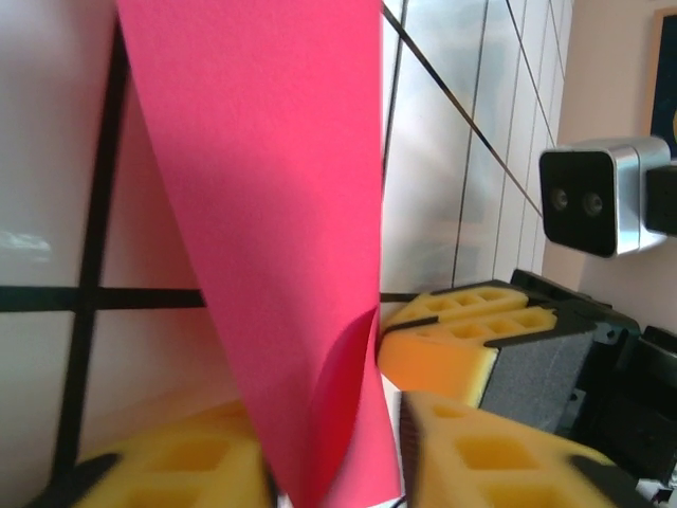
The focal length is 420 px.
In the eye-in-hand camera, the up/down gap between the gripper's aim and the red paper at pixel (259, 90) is 0.065 metres up.
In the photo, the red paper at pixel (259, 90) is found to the left of the gripper.
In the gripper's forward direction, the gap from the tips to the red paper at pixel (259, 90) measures 0.021 metres.
